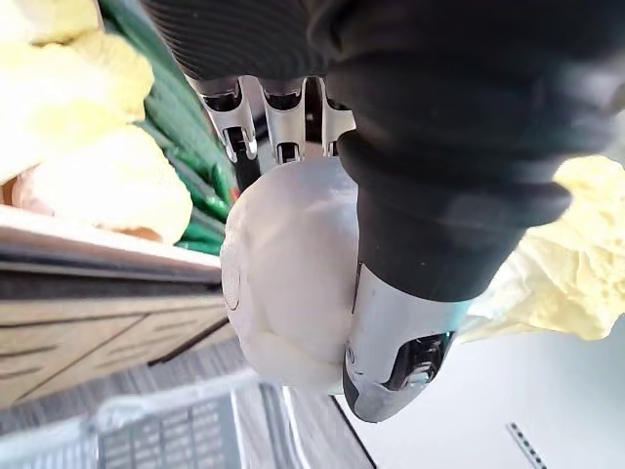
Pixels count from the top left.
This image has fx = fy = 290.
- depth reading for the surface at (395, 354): 7 cm
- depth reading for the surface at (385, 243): 7 cm
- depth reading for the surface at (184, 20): 7 cm
